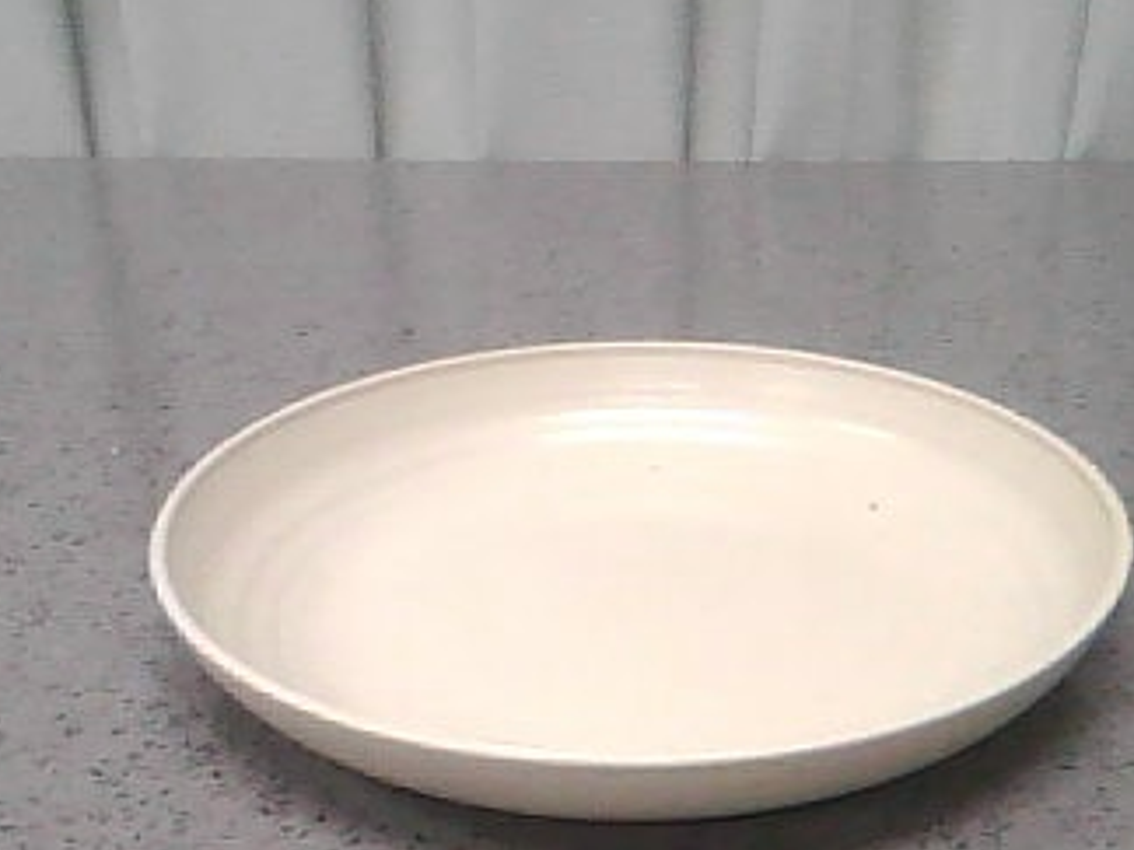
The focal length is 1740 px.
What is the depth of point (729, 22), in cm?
72.3
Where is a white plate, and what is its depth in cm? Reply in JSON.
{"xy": [561, 578], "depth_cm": 37.8}
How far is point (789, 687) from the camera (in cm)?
34.0
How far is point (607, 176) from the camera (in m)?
0.72
